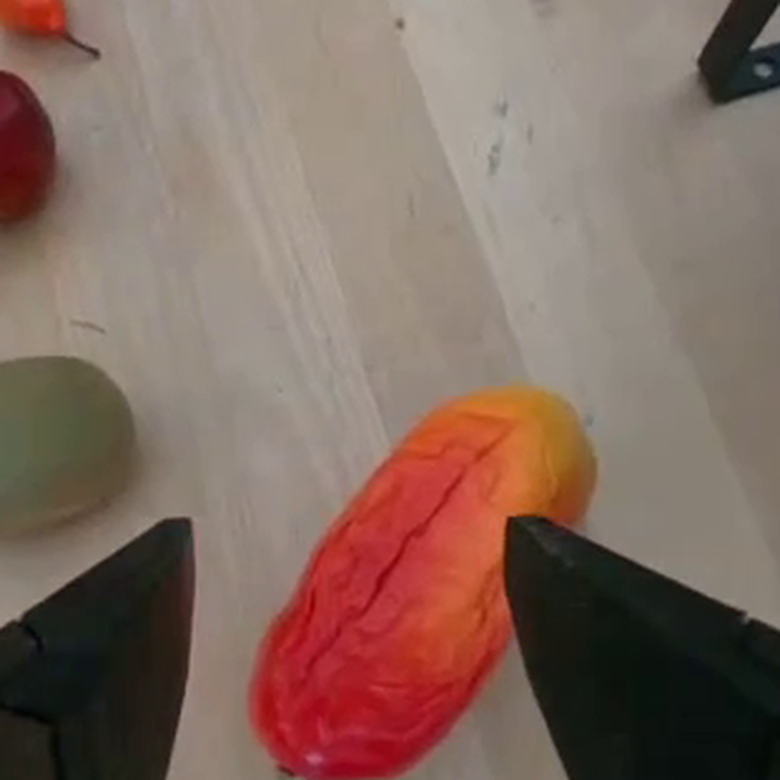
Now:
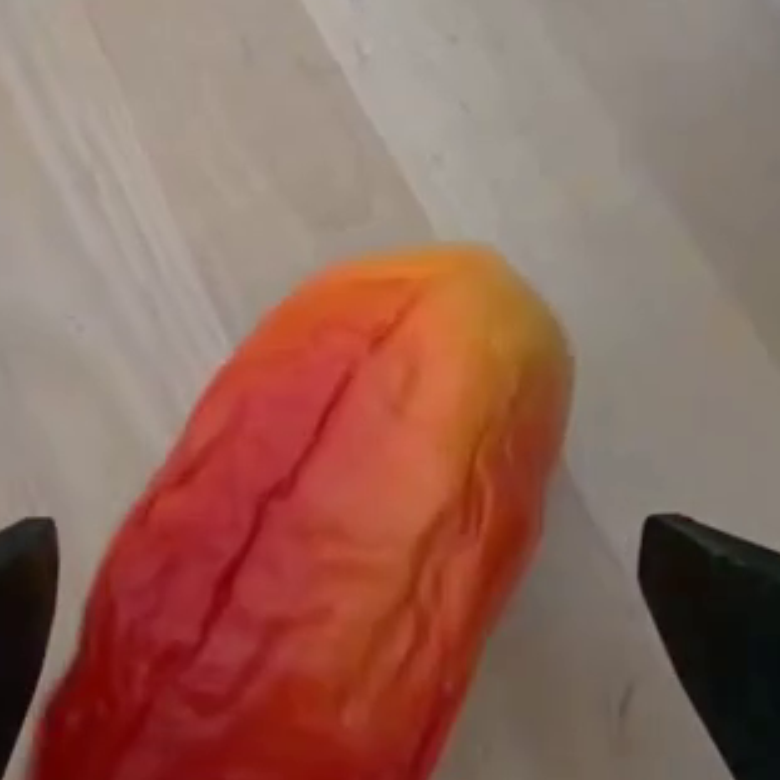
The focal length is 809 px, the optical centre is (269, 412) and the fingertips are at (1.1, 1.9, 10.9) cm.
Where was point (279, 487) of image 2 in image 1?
[417, 530]
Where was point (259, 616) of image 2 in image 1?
[400, 597]
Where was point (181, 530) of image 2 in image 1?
[361, 545]
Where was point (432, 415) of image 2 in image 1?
[506, 504]
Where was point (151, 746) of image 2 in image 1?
[337, 654]
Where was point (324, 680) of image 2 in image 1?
[431, 634]
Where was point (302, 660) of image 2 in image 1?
[420, 623]
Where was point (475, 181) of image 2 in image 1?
[555, 325]
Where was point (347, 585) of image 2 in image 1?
[449, 589]
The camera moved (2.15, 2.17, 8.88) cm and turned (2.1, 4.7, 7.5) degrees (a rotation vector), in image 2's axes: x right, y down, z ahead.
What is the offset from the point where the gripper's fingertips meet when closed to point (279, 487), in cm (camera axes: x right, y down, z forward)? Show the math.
Match in image 1: (417, 530)
Lens distortion: small
With the camera's turn undone = (417, 530) rotated by (-2.1, -4.7, -7.5) degrees = (366, 543)
Shift in x = 366 - 279 = 87 px
Pixels from centre = 366 - 269 = 97 px
Depth = (focal length * move right - pixels from centre * move ahead) / shift = (809 * 2.15 - 97 * 8.88) / 87 = (1739.35 - 861.36) / 87 = 877.99 / 87 = 10.1 cm
Right of the camera = (x - centre x) * depth / focal length = (279 - 269) * 10.1 / 809 = 0.1 cm
Down from the camera = (y - centre y) * depth / focal length = (487 - 412) * 10.1 / 809 = 0.9 cm
Offset = (right, down, depth) - fingertips = (0.1, 0.9, 10.1) - (1.1, 1.9, 10.9) = (-1.0, -1.0, -0.8) cm
Between the fingers? maybe
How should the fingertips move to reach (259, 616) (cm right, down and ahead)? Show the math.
Match in image 1: (400, 597)
Lens distortion: small
With the camera's turn undone = (400, 597) rotated by (-2.1, -4.7, -7.5) degrees = (358, 612)
Shift in x = 358 - 259 = 99 px
Pixels from centre = 358 - 269 = 89 px
Depth = (focal length * move right - pixels from centre * move ahead) / shift = (809 * 2.15 - 89 * 8.88) / 99 = (1739.35 - 790.32) / 99 = 949.03 / 99 = 9.6 cm
Right of the camera = (x - centre x) * depth / focal length = (259 - 269) * 9.6 / 809 = -0.1 cm
Down from the camera = (y - centre y) * depth / focal length = (616 - 412) * 9.6 / 809 = 2.4 cm
Offset = (right, down, depth) - fingertips = (-0.1, 2.4, 9.6) - (1.1, 1.9, 10.9) = (-1.2, 0.5, -1.3) cm
Between the fingers? yes
